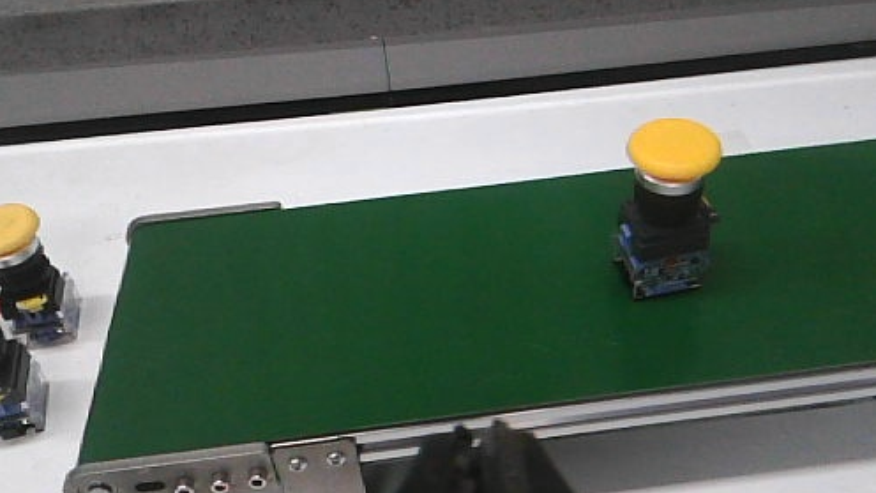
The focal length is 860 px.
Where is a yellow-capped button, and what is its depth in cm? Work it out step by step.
Location: (672, 149)
Opposite edges: (627, 150), (721, 150)
Size in pixels = 721 - 627 = 94 px
True size ≈ 3.7 cm
Distance = focal length * true size / size in pixels = 860 * 3.7 / 94 = 33.9 cm
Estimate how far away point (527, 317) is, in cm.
38.9
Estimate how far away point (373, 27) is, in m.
0.593
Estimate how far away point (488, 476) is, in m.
0.111
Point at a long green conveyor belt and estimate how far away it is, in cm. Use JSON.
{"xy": [361, 317], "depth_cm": 39.3}
